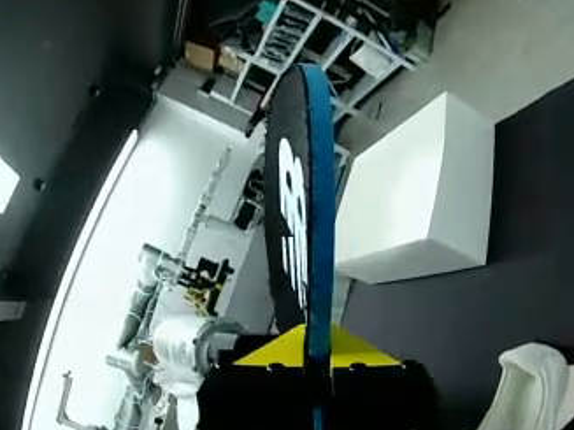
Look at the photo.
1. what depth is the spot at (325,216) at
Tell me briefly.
In this image, the depth of the spot at (325,216) is roughly 8.8 cm.
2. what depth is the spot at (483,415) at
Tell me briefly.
In this image, the depth of the spot at (483,415) is roughly 42.2 cm.
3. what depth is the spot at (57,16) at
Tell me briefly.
In this image, the depth of the spot at (57,16) is roughly 262.9 cm.
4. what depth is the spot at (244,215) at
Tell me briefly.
In this image, the depth of the spot at (244,215) is roughly 410.1 cm.
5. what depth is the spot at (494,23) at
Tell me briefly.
In this image, the depth of the spot at (494,23) is roughly 211.8 cm.
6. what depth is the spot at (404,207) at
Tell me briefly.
In this image, the depth of the spot at (404,207) is roughly 61.7 cm.
